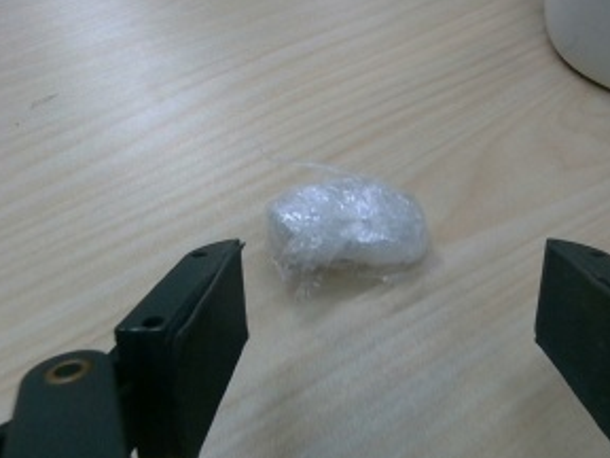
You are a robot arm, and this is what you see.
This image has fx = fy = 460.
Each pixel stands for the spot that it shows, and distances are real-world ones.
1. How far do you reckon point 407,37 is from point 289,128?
7.9 cm.
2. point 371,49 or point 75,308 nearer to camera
Point 75,308.
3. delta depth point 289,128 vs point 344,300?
4.6 cm.
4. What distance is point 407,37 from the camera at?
21.2 cm.
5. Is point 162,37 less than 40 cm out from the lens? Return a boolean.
True
